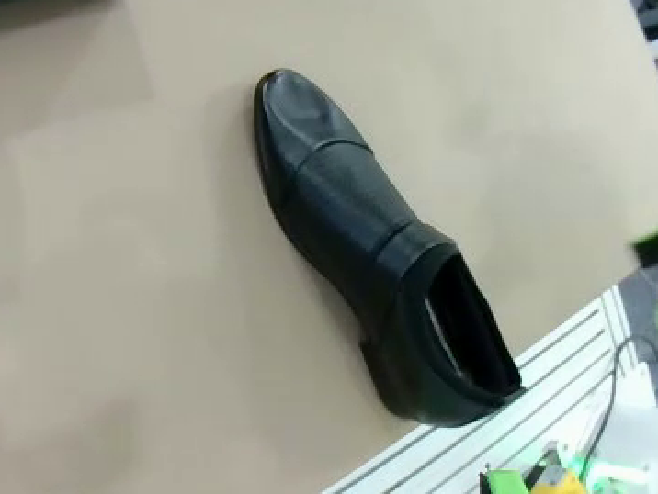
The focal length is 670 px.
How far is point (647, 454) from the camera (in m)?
0.735
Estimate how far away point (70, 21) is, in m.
0.387
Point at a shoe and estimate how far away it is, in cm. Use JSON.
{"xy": [442, 366], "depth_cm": 40.8}
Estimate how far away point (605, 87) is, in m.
0.678
